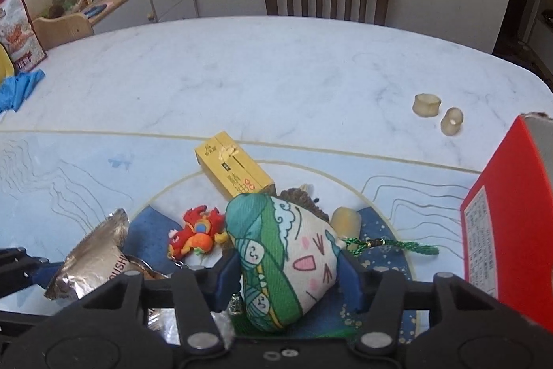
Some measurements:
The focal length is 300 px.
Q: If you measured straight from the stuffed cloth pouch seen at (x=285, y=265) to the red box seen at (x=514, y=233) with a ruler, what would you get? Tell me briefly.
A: Close to 136 mm.
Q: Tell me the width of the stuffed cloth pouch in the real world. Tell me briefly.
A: My estimate is 45 mm.
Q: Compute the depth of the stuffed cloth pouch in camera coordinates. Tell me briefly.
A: 126 mm, roughly.
